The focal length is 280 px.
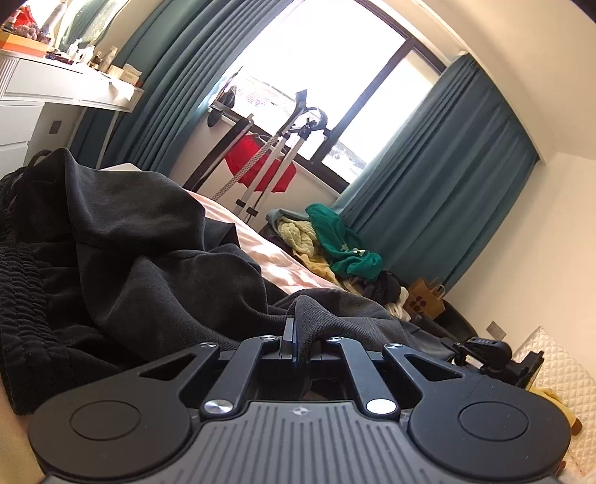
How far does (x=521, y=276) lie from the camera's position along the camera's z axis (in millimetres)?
1537

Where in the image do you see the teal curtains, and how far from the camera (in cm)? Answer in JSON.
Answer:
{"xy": [447, 194], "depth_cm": 181.4}

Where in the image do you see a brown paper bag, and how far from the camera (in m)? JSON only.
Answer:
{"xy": [427, 302], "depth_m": 1.848}

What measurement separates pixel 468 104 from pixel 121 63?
8.168 ft

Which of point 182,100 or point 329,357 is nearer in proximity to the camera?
point 329,357

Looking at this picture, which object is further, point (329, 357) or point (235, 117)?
point (235, 117)

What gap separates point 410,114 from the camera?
1.588 metres

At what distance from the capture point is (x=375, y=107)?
176.7 cm

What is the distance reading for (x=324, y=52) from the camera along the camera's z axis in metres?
1.610

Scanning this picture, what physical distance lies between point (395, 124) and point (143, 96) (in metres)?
1.770

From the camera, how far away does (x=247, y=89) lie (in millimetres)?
1708

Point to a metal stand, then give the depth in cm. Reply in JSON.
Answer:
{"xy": [265, 169], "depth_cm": 133.6}

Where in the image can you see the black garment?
[130,260]

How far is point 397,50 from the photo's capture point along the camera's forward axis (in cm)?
158.7

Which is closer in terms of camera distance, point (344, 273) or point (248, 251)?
point (248, 251)

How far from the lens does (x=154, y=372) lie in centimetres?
7.4

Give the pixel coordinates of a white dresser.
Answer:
[37, 97]

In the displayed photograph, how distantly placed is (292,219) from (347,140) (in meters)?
0.754

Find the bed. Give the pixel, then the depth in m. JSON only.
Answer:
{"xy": [282, 260], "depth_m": 0.687}

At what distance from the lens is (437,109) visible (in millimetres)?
1574

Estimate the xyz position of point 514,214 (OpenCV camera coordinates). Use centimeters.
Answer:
(182.8, -38.3, 182.6)

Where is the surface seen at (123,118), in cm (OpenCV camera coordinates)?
(-114.8, -91.6, 136.3)

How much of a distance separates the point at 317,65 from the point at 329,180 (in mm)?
880
